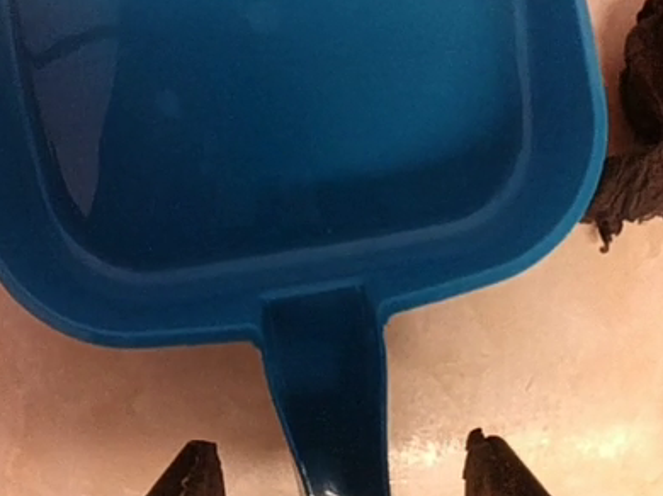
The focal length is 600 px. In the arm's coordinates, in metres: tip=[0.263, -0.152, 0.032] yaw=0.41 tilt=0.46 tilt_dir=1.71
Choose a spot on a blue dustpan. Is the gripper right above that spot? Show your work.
Blue dustpan: pixel (277, 82)
Spot straight below the gripper: (335, 431)
Gap right in the picture ≈ -0.009 m
Gap up in the picture ≈ 0.068 m
Picture right, in the arm's axes = (cos(yaw), sin(yaw)) = (cos(0.41), sin(0.41)) = (0.917, 0.399)
Picture up, in the arm's axes = (-sin(yaw), cos(yaw)) = (-0.399, 0.917)
Move = gap right × picture right + gap up × picture up = -0.009 × (0.917, 0.399) + 0.068 × (-0.399, 0.917) = (-0.035, 0.059) m
Goal = tip + move = (0.263, -0.152) + (-0.035, 0.059) = (0.228, -0.093) m
Length of the move = √((-0.035)² + 0.059²) = 0.069 m
Lined up (within 0.02 m)? 0.069 ≥ 0.02, so no
